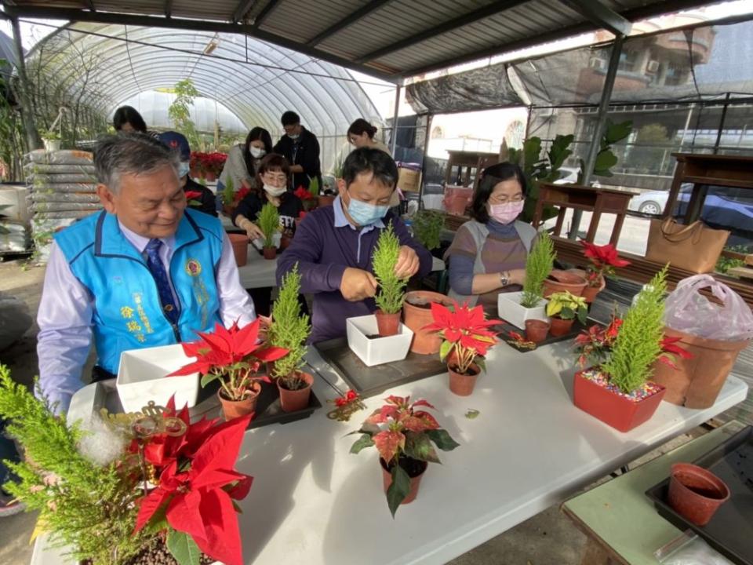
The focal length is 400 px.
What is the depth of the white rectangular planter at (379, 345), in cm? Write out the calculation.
Opposite edges: (346, 335), (413, 335)
Real size ≈ 22.6 cm
Apparent size = 413 − 346 = 67 px
Distance from the camera = focal length × real size ÷ apparent size = 400 × 22.6 ÷ 67 = 134.9 cm
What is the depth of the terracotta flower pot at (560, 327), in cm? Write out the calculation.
Opposite edges: (550, 321), (574, 321)
Real size ≈ 10.3 cm
Apparent size = 574 − 550 = 24 px
Distance from the camera = focal length × real size ÷ apparent size = 400 × 10.3 ÷ 24 = 171.7 cm
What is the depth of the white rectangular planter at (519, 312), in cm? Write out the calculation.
Opposite edges: (497, 310), (545, 310)
Real size ≈ 21.5 cm
Apparent size = 545 − 497 = 48 px
Distance from the camera = focal length × real size ÷ apparent size = 400 × 21.5 ÷ 48 = 179.2 cm
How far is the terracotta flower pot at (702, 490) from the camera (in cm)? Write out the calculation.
Opposite edges: (671, 466), (722, 504)
Real size ≈ 13.1 cm
Apparent size = √((722 − 671)² + (504 − 466)²) = 64 px
Distance from the camera = focal length × real size ÷ apparent size = 400 × 13.1 ÷ 64 = 81.9 cm
